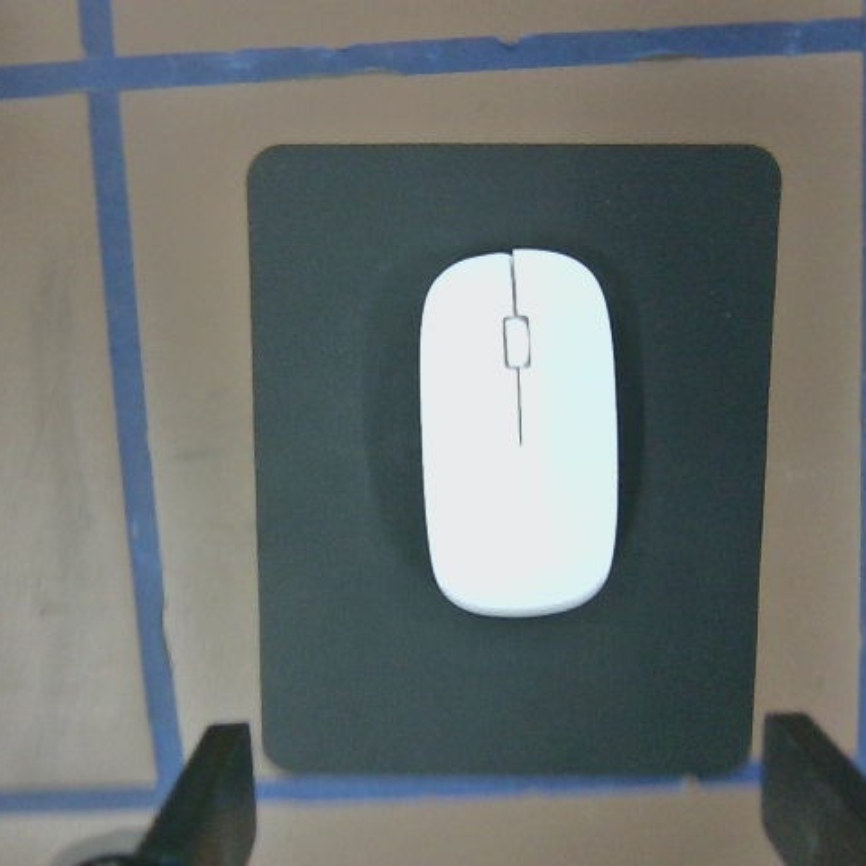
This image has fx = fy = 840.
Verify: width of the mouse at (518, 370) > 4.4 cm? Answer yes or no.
Yes
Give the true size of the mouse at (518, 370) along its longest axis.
Somewhere around 11.3 cm.
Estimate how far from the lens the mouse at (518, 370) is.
24.9 cm from the camera.
